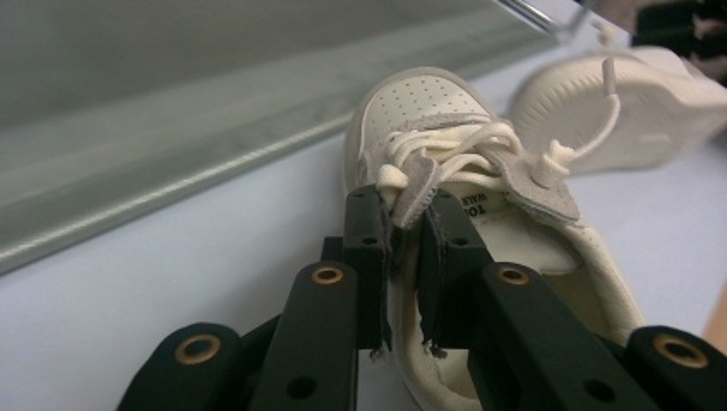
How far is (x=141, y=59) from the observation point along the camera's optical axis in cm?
22.2

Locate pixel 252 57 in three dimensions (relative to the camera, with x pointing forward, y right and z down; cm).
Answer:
(24.5, -7.3, -9.8)

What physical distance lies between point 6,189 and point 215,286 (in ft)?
0.32

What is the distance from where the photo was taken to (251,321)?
14.7 centimetres

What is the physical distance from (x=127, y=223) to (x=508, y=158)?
156 mm

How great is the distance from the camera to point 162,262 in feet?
0.50

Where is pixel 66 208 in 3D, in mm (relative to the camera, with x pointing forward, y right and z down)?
(155, -125, 1)

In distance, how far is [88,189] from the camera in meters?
0.16

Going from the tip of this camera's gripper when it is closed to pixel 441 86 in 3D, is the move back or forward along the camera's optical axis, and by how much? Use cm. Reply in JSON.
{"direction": "forward", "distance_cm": 5.7}

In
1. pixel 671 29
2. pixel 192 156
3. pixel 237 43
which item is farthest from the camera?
pixel 671 29

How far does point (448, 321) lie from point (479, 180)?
2.01 inches

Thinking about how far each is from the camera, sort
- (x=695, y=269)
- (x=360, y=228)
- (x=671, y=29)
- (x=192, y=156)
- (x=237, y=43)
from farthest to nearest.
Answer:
(x=671, y=29), (x=237, y=43), (x=695, y=269), (x=192, y=156), (x=360, y=228)

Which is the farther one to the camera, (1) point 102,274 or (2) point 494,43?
(2) point 494,43

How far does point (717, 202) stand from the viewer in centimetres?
25.3

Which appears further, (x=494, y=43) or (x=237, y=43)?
(x=494, y=43)

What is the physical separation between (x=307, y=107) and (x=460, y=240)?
0.17 metres

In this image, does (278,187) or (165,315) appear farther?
(278,187)

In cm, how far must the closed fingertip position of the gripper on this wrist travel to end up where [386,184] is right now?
1.6

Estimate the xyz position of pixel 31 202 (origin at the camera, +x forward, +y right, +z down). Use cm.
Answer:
(15.4, -13.9, -0.1)

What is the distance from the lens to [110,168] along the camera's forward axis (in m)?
0.17

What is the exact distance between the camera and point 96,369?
12.7 centimetres

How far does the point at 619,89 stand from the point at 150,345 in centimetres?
24.6

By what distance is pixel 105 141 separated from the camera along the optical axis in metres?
0.18

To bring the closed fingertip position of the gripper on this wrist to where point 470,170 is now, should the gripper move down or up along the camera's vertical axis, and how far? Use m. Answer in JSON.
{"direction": "up", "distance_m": 0.019}

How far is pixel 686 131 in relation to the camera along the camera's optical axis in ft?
0.77

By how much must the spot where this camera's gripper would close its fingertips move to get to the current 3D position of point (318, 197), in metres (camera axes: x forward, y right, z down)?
(0.076, -0.033, -0.012)
